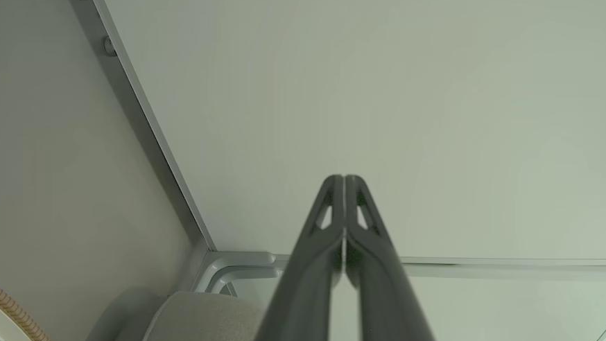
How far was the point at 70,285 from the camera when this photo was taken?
0.590 metres

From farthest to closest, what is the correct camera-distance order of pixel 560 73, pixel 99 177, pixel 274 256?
pixel 274 256, pixel 99 177, pixel 560 73

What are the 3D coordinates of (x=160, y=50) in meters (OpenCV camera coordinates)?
(-0.245, -0.208, 0.599)

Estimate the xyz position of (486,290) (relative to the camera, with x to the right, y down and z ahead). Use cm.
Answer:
(48.3, 31.6, 84.5)

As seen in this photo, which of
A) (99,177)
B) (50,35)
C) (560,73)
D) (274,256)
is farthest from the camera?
(274,256)

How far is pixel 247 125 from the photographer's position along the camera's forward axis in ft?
2.187

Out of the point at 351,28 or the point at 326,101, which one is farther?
the point at 326,101

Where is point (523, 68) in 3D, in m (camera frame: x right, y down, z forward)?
(0.349, -0.163, 0.497)

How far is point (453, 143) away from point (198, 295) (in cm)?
59.7

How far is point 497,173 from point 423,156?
0.151 metres

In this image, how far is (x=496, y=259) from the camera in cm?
78.4

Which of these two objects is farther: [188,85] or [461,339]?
[461,339]

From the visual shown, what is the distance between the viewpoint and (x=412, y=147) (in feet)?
2.078

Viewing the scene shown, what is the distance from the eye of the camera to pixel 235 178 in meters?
0.756

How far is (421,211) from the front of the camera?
0.730 m

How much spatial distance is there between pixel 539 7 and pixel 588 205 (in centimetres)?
43.2

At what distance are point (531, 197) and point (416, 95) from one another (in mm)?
338

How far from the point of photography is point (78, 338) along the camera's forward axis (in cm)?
59.9

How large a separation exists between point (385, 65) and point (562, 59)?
27.2cm

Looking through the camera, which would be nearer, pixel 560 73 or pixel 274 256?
pixel 560 73

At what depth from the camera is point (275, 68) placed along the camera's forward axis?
585 millimetres

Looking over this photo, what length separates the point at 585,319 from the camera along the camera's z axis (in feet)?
2.733

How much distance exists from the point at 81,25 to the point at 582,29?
820mm
